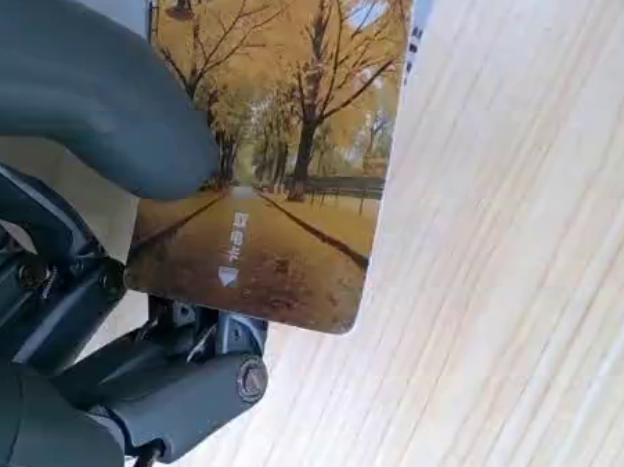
Pixel (390, 246) appears at a camera distance of 7.5 inches.
The camera depth at pixel (338, 344) is 7.6 inches.
The range from the camera to pixel (288, 361) is 7.4 inches.
Relative to the camera, pixel (388, 322) sits at a depth of 7.7 inches.
The distance between the lens and pixel (421, 162) is 7.3 inches.
